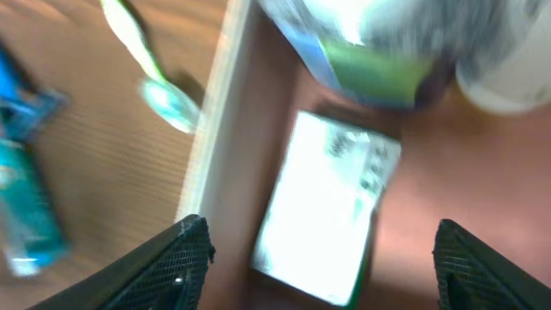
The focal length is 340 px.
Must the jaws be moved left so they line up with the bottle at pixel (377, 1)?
no
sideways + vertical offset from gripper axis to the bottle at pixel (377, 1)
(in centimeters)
1.5 centimeters to the right / 6.3 centimeters up
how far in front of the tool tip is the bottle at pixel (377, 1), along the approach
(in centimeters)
~2.0 centimeters
